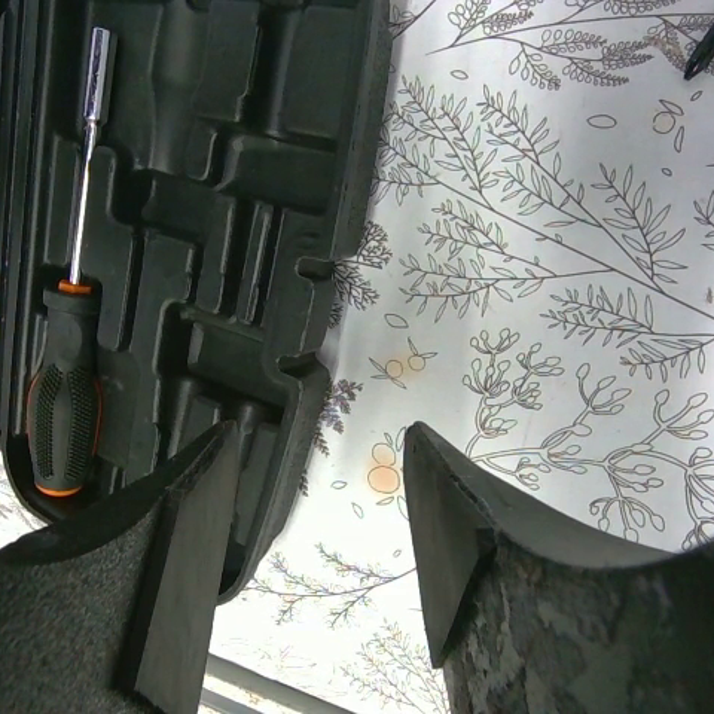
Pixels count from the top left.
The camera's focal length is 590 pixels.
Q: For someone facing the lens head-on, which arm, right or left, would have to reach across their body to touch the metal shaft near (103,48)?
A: left
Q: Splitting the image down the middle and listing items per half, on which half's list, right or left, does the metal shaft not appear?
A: right
